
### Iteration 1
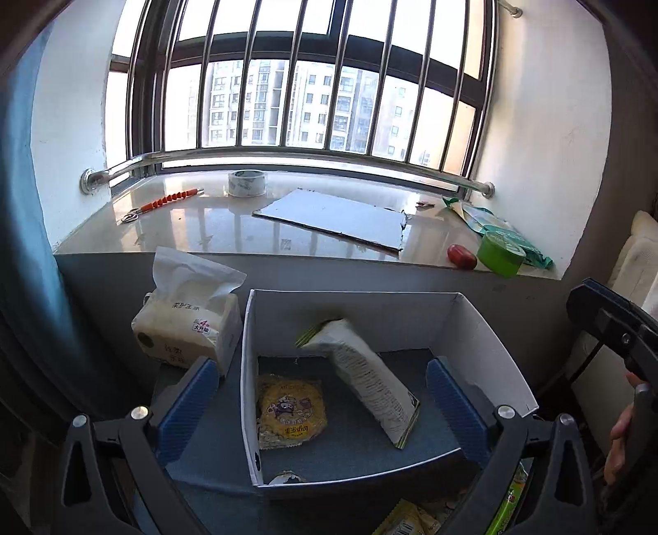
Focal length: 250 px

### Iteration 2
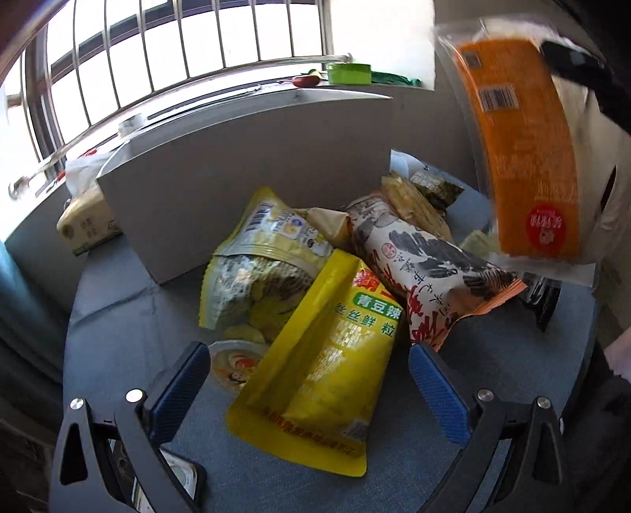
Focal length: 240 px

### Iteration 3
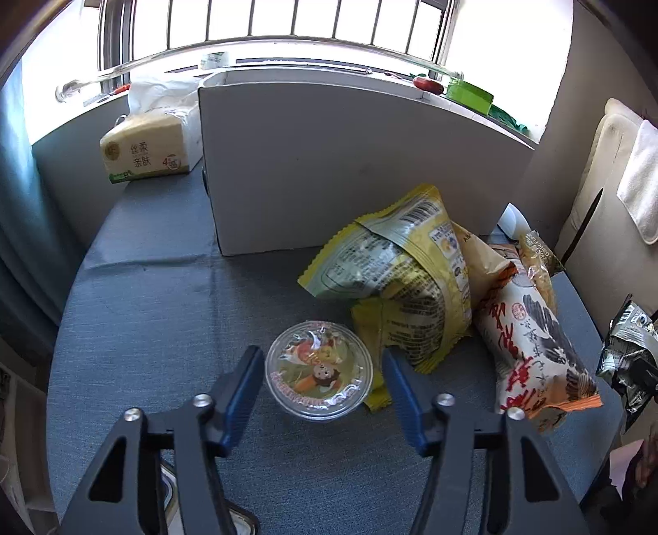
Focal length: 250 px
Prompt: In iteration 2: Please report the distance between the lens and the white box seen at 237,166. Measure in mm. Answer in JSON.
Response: {"answer_mm": 173}

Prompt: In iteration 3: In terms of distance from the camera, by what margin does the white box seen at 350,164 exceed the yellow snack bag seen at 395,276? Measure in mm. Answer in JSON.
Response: {"answer_mm": 33}

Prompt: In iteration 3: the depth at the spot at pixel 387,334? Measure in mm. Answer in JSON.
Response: {"answer_mm": 120}

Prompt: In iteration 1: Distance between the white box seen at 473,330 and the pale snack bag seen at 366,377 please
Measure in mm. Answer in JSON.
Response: {"answer_mm": 164}

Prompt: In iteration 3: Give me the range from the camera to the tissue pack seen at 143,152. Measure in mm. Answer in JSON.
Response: {"answer_mm": 213}

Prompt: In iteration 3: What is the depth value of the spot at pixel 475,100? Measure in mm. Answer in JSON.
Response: {"answer_mm": 326}

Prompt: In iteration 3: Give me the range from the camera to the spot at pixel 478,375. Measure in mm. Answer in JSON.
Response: {"answer_mm": 140}

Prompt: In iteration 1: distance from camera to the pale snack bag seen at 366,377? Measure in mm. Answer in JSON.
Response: {"answer_mm": 274}

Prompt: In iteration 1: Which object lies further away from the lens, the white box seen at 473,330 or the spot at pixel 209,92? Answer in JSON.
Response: {"answer": "spot at pixel 209,92"}

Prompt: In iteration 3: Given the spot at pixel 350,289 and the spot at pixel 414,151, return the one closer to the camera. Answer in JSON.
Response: {"answer": "spot at pixel 350,289"}

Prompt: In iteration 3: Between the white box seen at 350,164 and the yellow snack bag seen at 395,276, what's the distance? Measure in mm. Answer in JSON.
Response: {"answer_mm": 78}

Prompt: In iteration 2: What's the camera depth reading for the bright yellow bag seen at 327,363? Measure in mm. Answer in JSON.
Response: {"answer_mm": 106}

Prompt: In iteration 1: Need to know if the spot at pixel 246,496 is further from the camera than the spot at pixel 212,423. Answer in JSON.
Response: {"answer": false}

